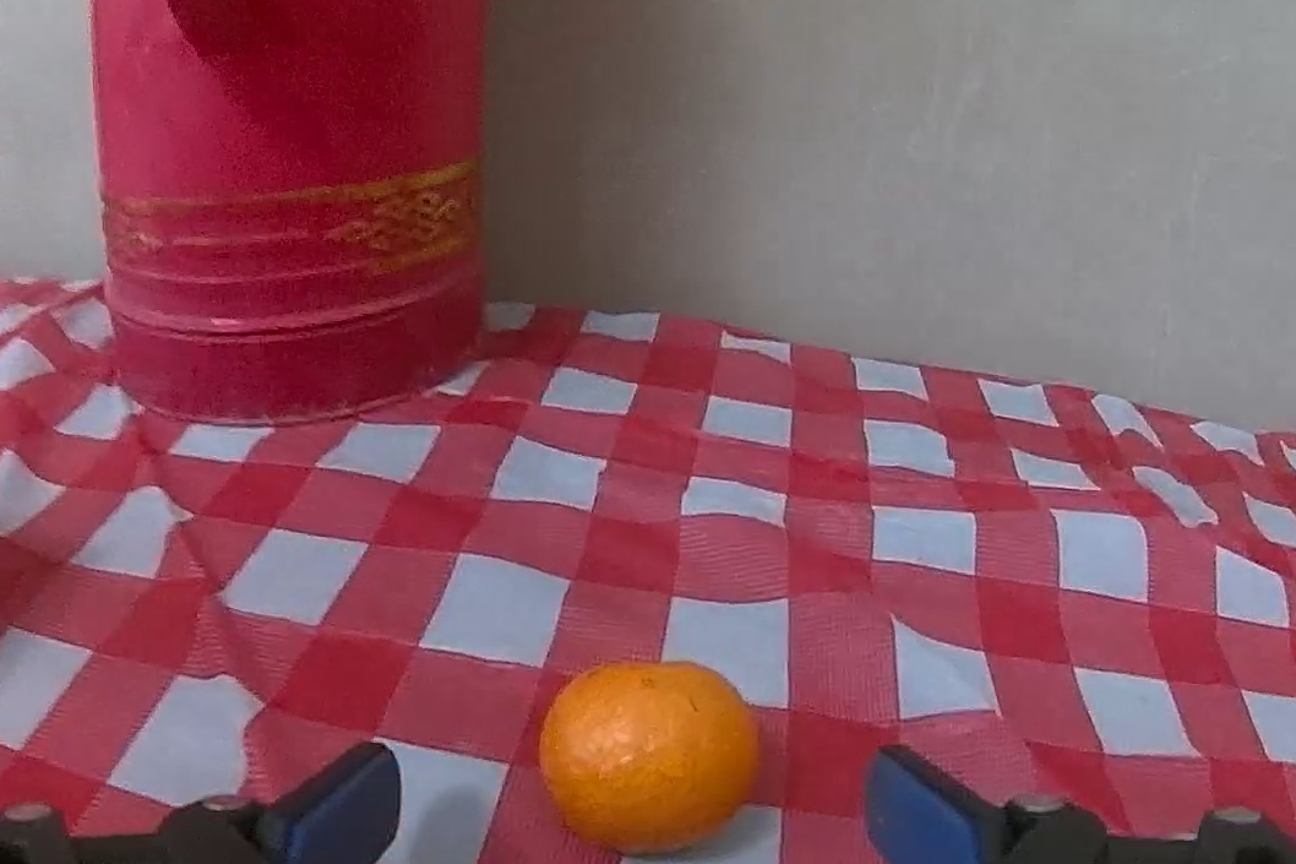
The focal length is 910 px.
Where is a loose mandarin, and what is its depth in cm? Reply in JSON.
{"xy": [649, 756], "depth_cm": 14.9}
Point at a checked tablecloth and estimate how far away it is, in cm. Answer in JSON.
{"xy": [1027, 570], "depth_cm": 24.5}
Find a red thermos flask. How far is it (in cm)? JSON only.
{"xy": [294, 80], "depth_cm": 22.9}
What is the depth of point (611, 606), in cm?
22.6
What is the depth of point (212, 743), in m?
0.18
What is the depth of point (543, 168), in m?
0.38
